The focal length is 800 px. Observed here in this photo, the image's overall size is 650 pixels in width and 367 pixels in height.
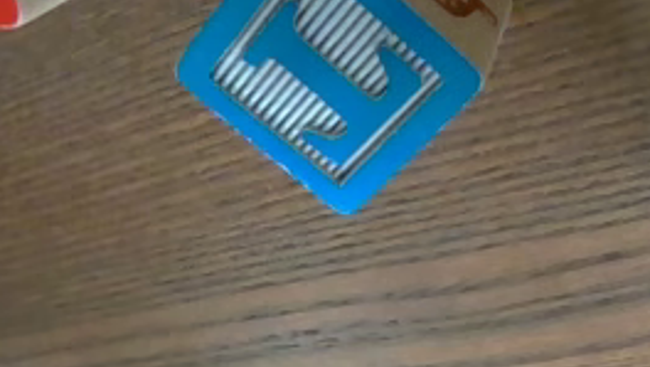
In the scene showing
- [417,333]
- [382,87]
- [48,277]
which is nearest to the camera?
[382,87]

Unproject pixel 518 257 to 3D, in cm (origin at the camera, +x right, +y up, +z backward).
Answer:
(3.5, -1.4, -14.3)

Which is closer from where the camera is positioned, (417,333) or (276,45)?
(276,45)

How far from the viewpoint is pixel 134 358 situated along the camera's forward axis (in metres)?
0.191

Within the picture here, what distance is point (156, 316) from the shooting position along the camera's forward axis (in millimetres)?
181

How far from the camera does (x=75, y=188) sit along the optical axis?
0.168 m

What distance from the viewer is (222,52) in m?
0.103

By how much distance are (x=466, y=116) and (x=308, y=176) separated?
3.6 cm

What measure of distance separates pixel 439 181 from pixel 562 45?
0.033 meters

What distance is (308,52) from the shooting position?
99 millimetres

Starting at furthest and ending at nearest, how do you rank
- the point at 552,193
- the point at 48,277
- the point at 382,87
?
the point at 48,277 > the point at 552,193 > the point at 382,87

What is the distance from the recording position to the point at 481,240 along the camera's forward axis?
14.3 cm

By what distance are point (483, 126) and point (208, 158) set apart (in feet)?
0.173

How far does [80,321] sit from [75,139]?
4.9cm

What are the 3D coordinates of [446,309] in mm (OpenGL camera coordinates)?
(24, -25, -154)

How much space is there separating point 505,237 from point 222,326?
68 millimetres

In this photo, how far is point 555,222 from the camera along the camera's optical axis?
0.136 meters

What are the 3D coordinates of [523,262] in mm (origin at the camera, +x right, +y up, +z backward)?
(36, -14, -143)

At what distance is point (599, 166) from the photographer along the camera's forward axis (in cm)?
12.8

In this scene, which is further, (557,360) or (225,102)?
(557,360)

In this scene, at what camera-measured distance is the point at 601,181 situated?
0.424 feet

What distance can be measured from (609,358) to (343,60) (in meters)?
0.088

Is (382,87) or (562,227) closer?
(382,87)
